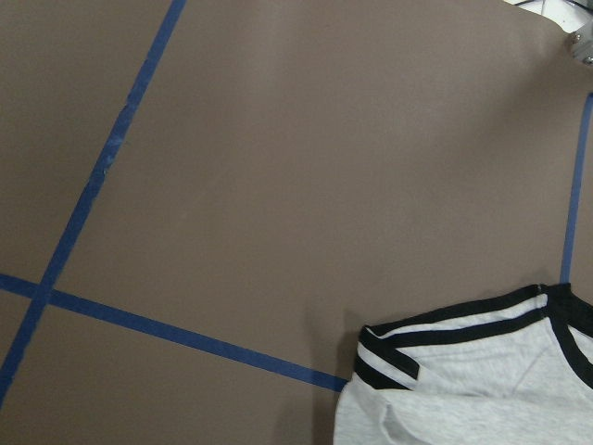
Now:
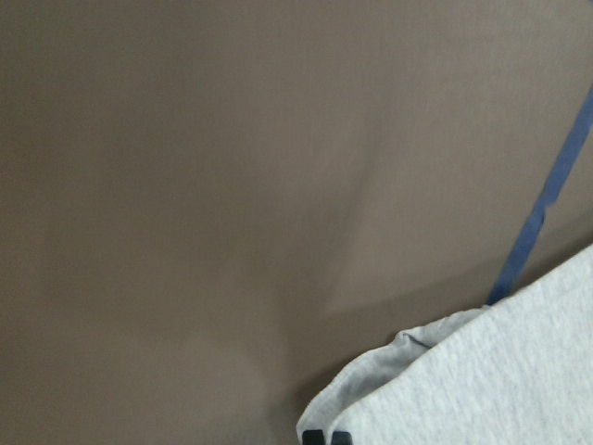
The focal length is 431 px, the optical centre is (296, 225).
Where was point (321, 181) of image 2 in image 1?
out of view
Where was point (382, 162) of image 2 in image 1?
out of view
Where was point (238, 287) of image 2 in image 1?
out of view
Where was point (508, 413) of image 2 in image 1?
out of view
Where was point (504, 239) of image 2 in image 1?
out of view
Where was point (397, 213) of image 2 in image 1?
out of view
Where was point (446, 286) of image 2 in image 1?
out of view
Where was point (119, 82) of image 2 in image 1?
out of view
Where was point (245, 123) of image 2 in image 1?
out of view
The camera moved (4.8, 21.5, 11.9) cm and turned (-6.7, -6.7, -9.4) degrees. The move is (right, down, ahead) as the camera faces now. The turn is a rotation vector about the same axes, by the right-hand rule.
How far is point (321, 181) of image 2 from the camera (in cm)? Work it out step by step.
Same point in image 1: out of view, so can't triangulate
Depth by eye: about 20.0 cm
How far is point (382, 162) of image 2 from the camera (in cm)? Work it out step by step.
Same point in image 1: out of view, so can't triangulate
Depth by eye: about 20.5 cm
